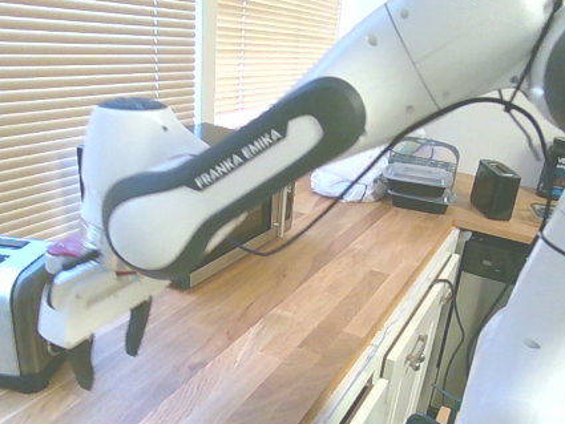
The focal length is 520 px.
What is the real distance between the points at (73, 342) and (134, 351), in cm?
16.6
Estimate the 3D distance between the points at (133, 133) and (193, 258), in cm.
15.1
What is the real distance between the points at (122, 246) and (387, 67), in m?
0.270
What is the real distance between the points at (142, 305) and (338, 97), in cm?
41.1
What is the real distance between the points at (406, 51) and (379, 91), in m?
0.036
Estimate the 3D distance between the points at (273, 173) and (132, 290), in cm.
29.4
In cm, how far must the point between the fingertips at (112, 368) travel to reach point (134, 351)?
4.0
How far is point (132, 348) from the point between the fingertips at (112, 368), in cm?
4.1
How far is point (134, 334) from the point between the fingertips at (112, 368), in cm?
5.3
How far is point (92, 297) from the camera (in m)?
0.563
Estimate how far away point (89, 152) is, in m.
0.532
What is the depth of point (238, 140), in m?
0.426
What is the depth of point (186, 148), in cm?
53.3
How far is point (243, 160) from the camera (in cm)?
42.7
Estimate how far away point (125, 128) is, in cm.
51.0
